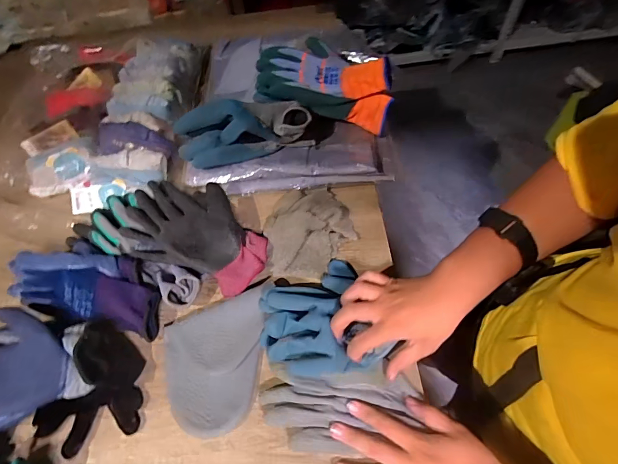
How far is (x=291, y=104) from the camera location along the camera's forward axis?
0.569m

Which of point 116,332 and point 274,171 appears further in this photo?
point 274,171

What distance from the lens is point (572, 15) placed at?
7.147 feet

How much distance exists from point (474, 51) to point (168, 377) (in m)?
2.414

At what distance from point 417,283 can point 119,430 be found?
391 millimetres

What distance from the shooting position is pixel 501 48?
2.205 meters

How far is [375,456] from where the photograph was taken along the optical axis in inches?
15.40

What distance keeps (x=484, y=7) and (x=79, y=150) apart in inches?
86.97

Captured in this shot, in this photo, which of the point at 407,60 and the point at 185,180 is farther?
the point at 407,60

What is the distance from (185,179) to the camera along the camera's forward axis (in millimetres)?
603

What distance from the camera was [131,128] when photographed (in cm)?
62.6

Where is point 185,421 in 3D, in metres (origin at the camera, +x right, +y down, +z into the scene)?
(-0.144, 0.221, 0.432)

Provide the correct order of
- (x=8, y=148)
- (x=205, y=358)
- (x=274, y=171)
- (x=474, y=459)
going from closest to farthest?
(x=474, y=459)
(x=205, y=358)
(x=274, y=171)
(x=8, y=148)

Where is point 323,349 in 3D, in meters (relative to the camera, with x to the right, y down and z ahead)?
(0.017, 0.134, 0.424)

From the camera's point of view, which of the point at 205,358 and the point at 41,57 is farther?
the point at 41,57

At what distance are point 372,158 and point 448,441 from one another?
395mm

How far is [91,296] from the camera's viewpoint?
0.480 m

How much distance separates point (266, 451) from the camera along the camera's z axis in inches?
16.47

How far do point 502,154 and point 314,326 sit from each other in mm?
1862

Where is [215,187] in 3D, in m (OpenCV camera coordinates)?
(-0.139, -0.066, 0.553)

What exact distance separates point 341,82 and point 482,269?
378 mm

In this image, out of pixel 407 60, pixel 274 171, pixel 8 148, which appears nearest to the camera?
pixel 274 171

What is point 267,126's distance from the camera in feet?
1.870
